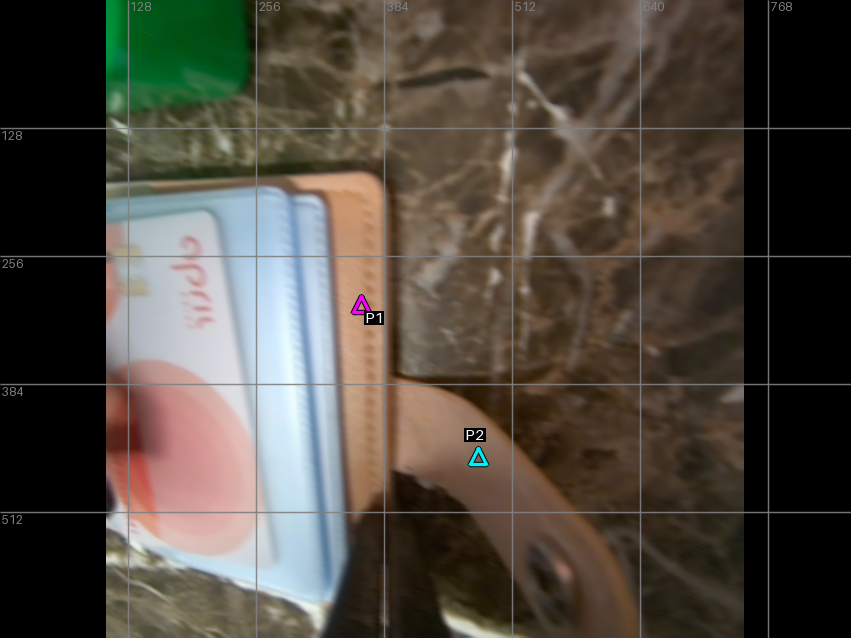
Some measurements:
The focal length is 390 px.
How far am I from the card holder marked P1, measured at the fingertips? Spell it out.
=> five centimetres
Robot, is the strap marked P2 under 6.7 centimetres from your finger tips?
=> yes
